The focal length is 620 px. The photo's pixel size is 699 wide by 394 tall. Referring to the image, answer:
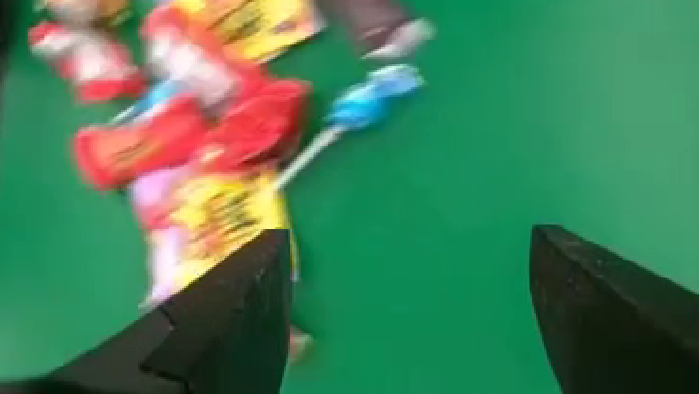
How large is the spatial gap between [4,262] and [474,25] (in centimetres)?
29.5

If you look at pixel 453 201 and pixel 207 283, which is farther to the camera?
pixel 453 201

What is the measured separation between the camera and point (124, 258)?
33.7 cm

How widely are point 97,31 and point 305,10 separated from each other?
126mm

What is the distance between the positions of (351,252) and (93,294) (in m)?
0.149

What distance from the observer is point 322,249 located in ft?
1.002

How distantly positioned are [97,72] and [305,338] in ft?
0.567

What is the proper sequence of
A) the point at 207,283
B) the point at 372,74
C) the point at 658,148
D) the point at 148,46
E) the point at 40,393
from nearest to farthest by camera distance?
1. the point at 40,393
2. the point at 207,283
3. the point at 658,148
4. the point at 372,74
5. the point at 148,46

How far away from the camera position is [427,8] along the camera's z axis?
0.986 feet

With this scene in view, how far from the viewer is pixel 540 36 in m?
0.284

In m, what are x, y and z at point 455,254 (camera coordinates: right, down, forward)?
(0.049, 0.026, 0.287)

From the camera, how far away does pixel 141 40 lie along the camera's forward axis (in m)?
0.346

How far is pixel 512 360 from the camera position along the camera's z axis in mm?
276

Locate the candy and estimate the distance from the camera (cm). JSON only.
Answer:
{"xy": [199, 105], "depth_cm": 31.9}

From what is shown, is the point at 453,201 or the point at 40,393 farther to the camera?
the point at 453,201

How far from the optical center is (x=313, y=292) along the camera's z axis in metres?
0.305

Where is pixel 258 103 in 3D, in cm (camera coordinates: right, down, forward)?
(-4.4, -4.6, 29.7)

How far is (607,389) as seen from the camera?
0.269 feet
